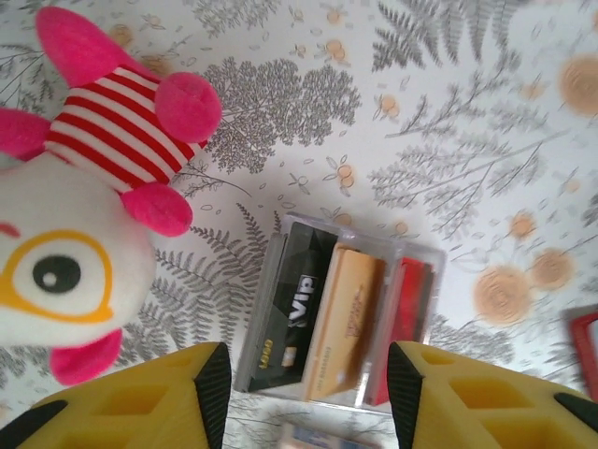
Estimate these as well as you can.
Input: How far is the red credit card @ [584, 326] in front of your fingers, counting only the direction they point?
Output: 0.128 m
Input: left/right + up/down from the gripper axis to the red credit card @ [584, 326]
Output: 0.196 m right; 0.103 m down
